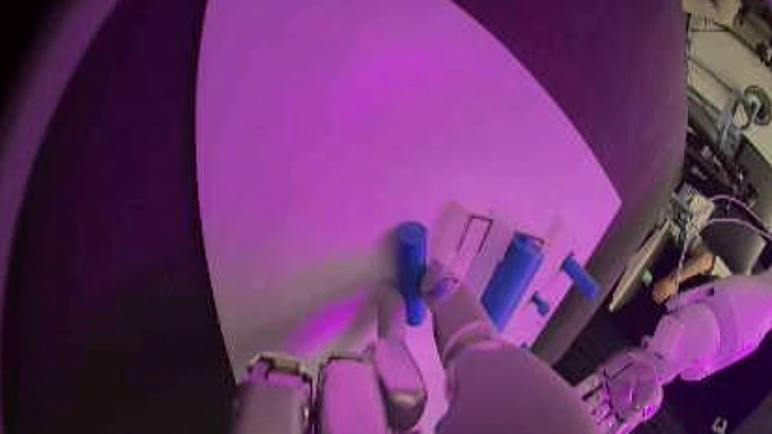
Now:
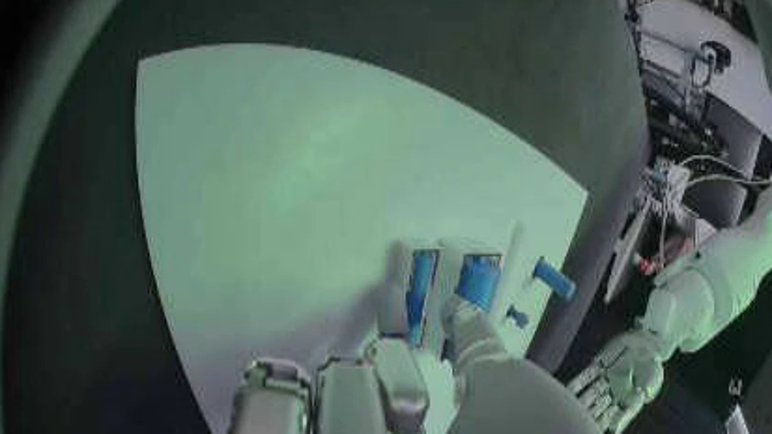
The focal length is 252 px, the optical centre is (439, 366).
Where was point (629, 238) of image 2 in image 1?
[642, 254]
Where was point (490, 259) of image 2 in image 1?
[535, 242]
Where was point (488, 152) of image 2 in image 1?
[547, 135]
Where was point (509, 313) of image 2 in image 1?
[533, 299]
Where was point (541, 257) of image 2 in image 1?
[571, 252]
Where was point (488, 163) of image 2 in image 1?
[545, 146]
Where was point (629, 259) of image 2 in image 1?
[638, 274]
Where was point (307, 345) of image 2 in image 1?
[339, 287]
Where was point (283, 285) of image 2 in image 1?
[327, 215]
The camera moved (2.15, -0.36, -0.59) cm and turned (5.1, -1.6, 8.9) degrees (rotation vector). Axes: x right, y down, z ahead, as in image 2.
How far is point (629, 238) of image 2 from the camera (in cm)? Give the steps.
In image 1: (642, 254)
Lens distortion: too large to triangulate
Depth by eye ≈ 119.6 cm
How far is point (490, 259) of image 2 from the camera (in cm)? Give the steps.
In image 1: (535, 242)
Lens distortion: too large to triangulate
Depth by eye ≈ 15.9 cm
